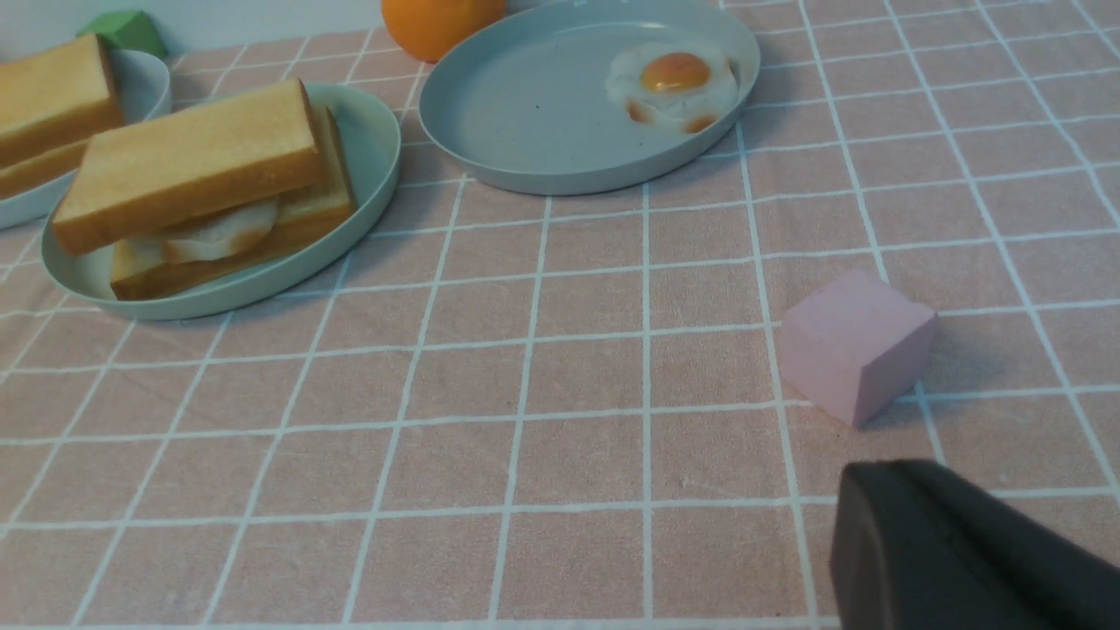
(1) If the mint-green plate located at (367, 121) were slid sideways to the nearer side edge of the photo, which edge would it reach, right or left?
Solution: Left.
(2) Which is horizontally closer to the image's left edge, the pink cube located at (857, 331) or the orange yolk?
Solution: The orange yolk.
(3) If you number the objects in this photo along a horizontal line so that the pink cube located at (857, 331) gets a larger number than the orange yolk, do you start counting from the left or right?
Solution: Left.
(4) In photo terms, if a rope tied to the mint-green plate located at (367, 121) is pulled leftwards, does the mint-green plate located at (367, 121) move toward the centre or away from the centre?
Solution: Away from the centre.
